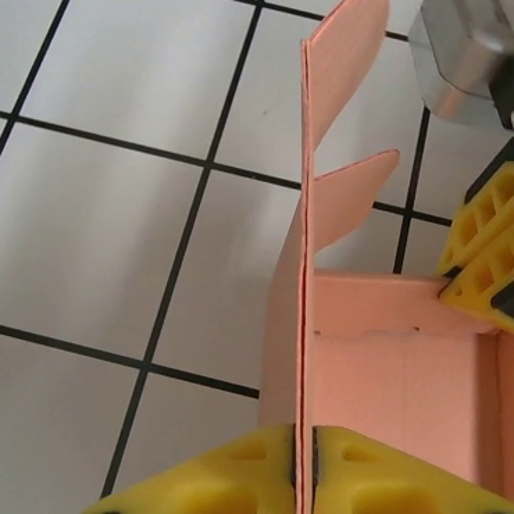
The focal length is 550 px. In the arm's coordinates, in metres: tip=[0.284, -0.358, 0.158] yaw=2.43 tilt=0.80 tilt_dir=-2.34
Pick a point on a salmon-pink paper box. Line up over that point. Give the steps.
Salmon-pink paper box: at (366, 354)
Going straight down, the gripper lands at: (279, 448)
Offset right in the image ≈ 0.037 m
Offset up in the image ≈ 0.040 m
Image right, in the arm's axes = (cos(yaw), sin(yaw)) = (cos(2.43), sin(2.43)) = (-0.757, 0.653)
Image up, in the arm's axes = (-sin(yaw), cos(yaw)) = (-0.653, -0.757)
Move = offset right * image right + offset up * image up = 0.037 * (-0.757, 0.653) + 0.040 * (-0.653, -0.757) = (-0.054, -0.006) m
New position = tip + move = (0.284, -0.358) + (-0.054, -0.006) = (0.230, -0.364) m
Length of the move = sqrt((-0.054)^2 + (-0.006)^2) = 0.054 m
Already lined up (within 0.02 m)? 0.054 >= 0.02, so no
